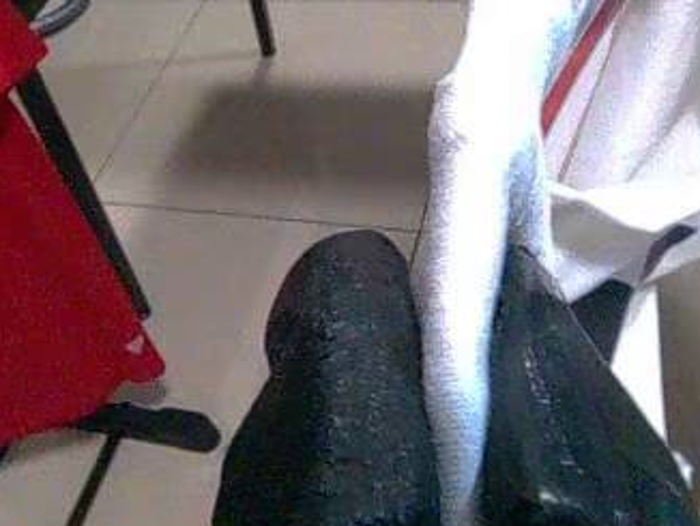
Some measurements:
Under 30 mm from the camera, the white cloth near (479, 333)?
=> no
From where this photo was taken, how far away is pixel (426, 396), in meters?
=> Close to 0.070 m.
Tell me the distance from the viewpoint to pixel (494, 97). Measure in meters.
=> I'd estimate 0.078 m.
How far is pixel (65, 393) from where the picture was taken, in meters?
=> 1.017 m from the camera.
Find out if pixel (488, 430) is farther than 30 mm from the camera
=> yes
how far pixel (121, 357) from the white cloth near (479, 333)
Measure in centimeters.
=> About 98.7 cm apart.
